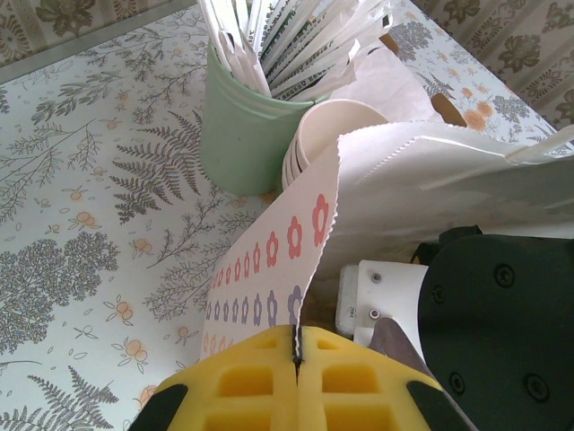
How much farther from the camera is the point at (380,99) than the point at (9,168)?
A. 19.9 cm
B. 11.5 cm
=> B
So how far away from us is the point at (171,278) in this picture?
A. 33.6 cm
B. 23.2 cm
C. 16.0 cm
D. 11.0 cm
=> A
Estimate the camera's range to the point at (16,147).
A. 34.3 cm
B. 111.2 cm
C. 75.1 cm
D. 50.7 cm
=> A
For this image, is the point at (497,284) less than 22 cm away from the camera?
A. No
B. Yes
=> B
What distance is the point at (13,366) from the camera at?
A. 17.5 cm
B. 27.8 cm
=> B
What's the range from the camera to the point at (121,363)?
A. 29.9 cm
B. 45.0 cm
C. 67.9 cm
=> A
